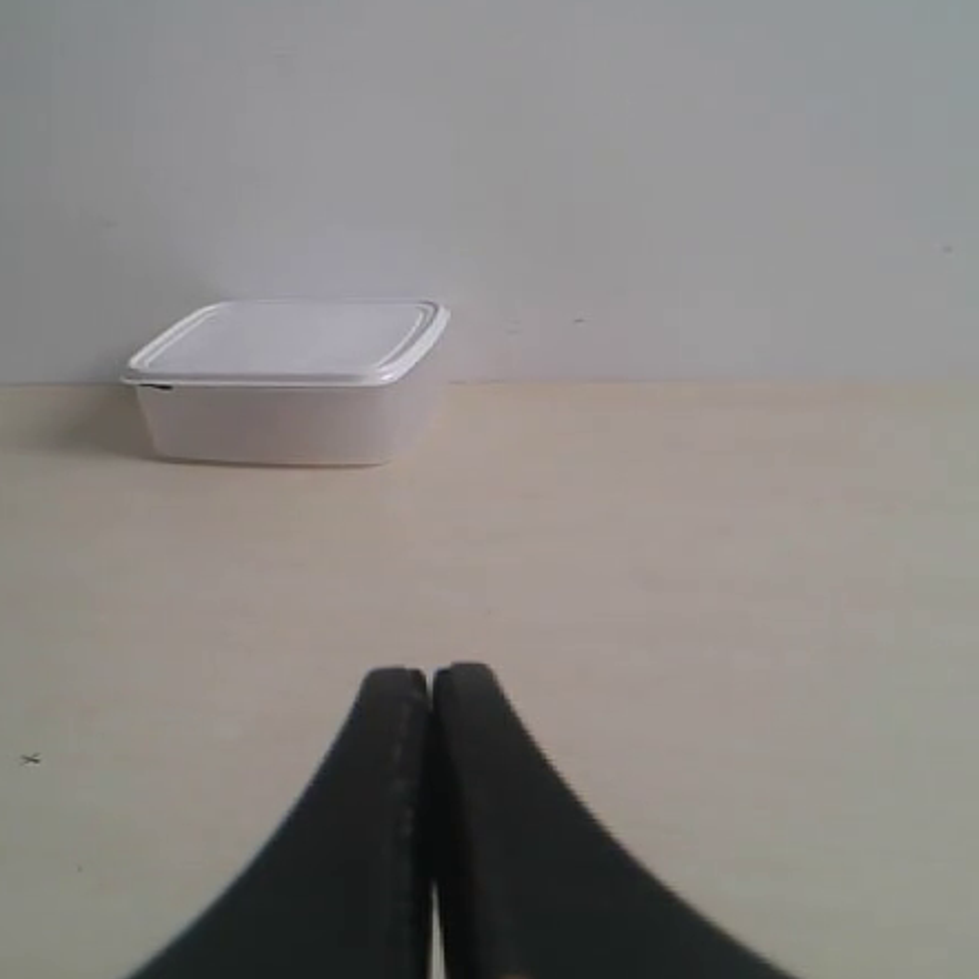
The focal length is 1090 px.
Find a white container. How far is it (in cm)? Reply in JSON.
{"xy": [249, 380], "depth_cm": 64.0}
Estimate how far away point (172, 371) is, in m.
0.661
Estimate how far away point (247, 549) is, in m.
0.581
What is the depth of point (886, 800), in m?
0.373
